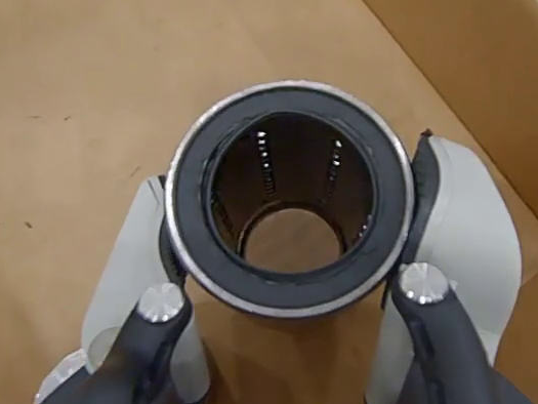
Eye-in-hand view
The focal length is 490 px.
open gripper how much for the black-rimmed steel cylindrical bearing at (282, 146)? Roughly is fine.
5 centimetres
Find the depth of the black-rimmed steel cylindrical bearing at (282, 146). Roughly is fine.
12 centimetres
